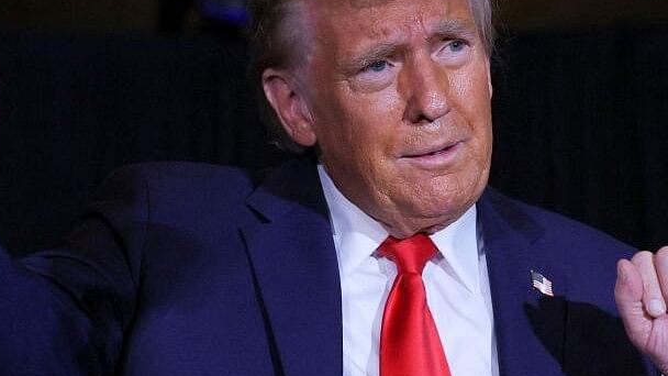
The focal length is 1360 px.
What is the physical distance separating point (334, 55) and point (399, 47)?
8cm

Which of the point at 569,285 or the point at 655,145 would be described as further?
the point at 655,145

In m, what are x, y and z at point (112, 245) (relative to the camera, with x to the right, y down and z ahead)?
(-0.22, 0.06, 1.35)

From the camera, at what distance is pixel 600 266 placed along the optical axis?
146 centimetres

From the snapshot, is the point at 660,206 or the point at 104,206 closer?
the point at 104,206

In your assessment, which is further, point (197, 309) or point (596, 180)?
point (596, 180)

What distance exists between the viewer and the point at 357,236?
1419mm

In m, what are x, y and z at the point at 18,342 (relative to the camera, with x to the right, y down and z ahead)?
(-0.27, 0.13, 1.16)

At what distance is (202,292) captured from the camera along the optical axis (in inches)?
50.7

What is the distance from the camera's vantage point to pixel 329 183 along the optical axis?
58.1 inches

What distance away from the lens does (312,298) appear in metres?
1.29

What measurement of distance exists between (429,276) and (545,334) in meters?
0.14

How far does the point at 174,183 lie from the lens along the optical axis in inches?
55.1

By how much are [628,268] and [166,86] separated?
4.20 metres

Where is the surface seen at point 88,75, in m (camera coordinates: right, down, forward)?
(-0.95, -0.43, 5.33)

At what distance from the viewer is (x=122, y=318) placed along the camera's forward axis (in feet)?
4.31

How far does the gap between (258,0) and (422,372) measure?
0.51 meters

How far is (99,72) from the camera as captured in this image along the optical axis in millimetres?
5337

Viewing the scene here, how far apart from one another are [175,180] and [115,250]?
0.34ft

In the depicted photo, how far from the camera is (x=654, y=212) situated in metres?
5.19

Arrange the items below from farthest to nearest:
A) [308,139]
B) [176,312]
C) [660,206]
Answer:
[660,206] > [308,139] > [176,312]

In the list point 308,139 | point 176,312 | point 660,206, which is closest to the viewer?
point 176,312

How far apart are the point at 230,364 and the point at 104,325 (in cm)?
13
